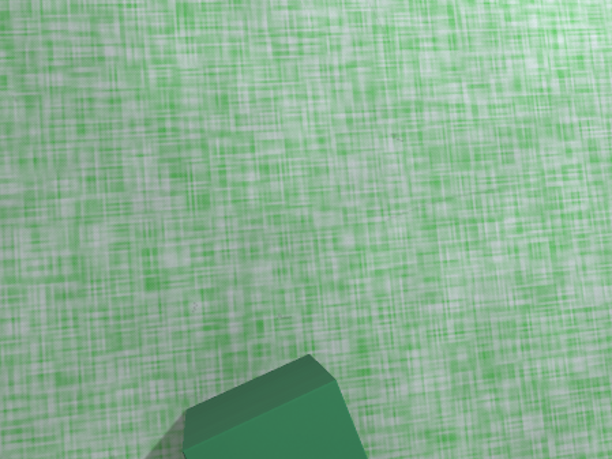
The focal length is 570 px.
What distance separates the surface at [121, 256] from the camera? 21.4 cm.
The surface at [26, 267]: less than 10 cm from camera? No.
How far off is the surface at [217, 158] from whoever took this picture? 22.1 cm.
